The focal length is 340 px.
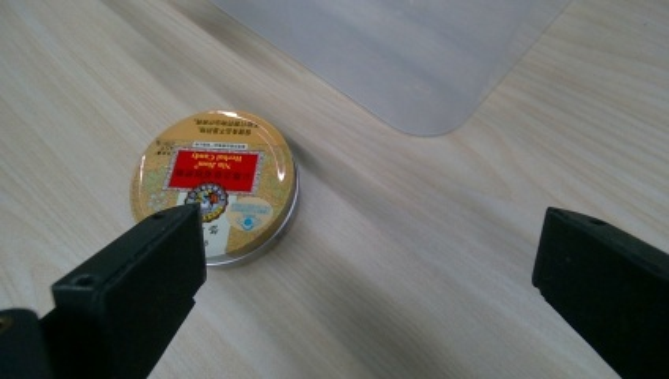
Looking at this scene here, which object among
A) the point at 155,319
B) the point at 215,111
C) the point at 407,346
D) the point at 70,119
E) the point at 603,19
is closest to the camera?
the point at 155,319

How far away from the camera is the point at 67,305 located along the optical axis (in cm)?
5.3

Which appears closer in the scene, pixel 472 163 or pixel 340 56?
pixel 472 163

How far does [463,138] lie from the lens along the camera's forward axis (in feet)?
0.581

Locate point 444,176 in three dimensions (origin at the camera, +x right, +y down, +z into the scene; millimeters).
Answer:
(54, -6, 168)

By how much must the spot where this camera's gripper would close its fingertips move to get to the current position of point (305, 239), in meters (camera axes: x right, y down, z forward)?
(-0.022, 0.016, 0.045)

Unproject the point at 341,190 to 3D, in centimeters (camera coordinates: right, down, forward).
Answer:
(0.4, 0.1, 16.7)

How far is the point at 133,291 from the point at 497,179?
6.27 inches

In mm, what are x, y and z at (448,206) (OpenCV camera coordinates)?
(54, 8, 162)

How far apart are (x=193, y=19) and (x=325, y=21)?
3.33 inches

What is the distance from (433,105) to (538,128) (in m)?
0.056

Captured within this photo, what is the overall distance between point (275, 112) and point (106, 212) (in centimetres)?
9.7

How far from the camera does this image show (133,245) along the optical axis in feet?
0.215

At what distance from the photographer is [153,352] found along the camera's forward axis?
0.067 metres

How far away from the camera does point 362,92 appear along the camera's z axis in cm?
19.0

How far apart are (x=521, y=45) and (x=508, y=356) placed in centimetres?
17.0

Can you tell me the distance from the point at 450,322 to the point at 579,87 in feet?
0.490

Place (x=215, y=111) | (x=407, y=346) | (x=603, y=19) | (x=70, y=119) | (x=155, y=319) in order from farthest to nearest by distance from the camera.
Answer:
1. (x=603, y=19)
2. (x=70, y=119)
3. (x=215, y=111)
4. (x=407, y=346)
5. (x=155, y=319)

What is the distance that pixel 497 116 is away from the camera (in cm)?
18.2

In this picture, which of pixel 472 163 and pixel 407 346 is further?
pixel 472 163

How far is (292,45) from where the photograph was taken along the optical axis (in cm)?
20.5

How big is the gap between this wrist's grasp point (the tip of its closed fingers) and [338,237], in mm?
48

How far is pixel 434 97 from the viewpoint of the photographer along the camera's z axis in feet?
0.614

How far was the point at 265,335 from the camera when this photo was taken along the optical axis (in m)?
0.141

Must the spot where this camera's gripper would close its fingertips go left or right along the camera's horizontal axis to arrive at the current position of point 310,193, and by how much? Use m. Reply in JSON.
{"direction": "left", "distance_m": 0.020}

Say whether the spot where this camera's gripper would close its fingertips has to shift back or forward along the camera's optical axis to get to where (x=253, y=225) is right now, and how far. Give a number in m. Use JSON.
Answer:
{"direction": "forward", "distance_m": 0.024}

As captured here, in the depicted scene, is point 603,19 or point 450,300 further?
point 603,19
